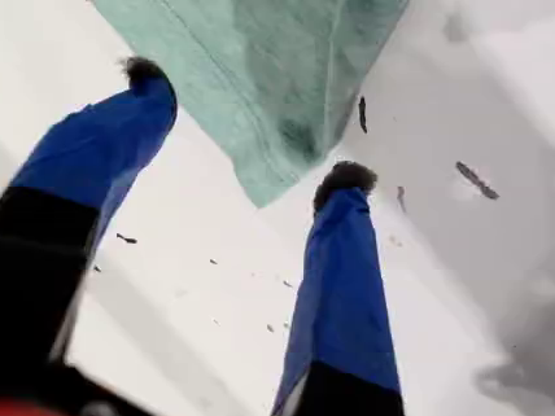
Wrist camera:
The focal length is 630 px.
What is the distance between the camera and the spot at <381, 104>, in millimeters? 200 millimeters
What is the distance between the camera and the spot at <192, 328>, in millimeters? 301 millimeters
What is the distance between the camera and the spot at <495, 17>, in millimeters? 171 millimeters
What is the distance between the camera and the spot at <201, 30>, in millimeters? 223 millimeters
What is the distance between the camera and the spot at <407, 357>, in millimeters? 240 millimeters
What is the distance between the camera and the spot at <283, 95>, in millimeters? 216 millimeters
